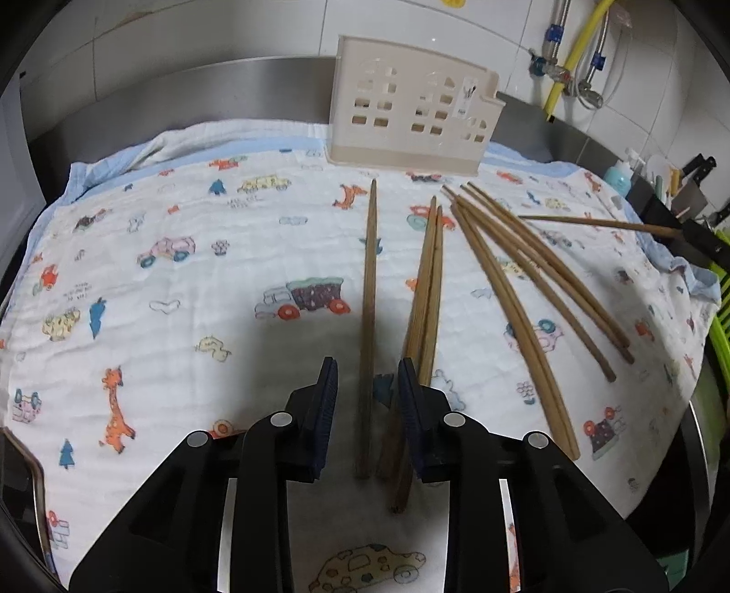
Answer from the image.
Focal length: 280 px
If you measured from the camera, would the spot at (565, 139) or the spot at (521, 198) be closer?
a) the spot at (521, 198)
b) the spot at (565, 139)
a

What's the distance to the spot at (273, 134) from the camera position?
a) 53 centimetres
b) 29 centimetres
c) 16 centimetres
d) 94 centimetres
b

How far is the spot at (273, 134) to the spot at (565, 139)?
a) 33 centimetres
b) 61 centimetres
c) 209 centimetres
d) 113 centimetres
b

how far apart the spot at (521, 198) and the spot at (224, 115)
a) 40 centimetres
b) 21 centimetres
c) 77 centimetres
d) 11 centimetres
a

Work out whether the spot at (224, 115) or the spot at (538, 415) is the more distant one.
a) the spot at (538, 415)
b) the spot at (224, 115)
b

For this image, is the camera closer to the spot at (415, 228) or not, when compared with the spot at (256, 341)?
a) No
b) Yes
a

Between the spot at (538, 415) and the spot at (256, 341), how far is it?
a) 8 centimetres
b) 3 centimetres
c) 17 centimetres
c

